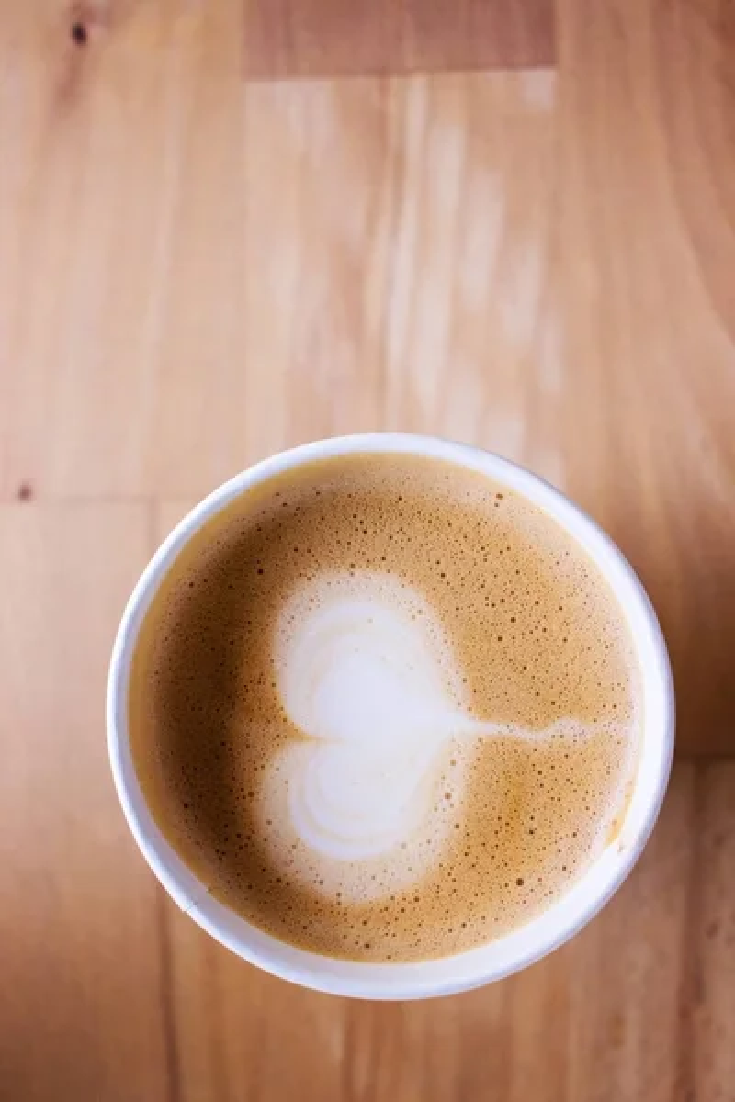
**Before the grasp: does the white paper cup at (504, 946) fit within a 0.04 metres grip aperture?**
No.

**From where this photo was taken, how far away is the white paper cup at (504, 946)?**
Approximately 32.6 centimetres.

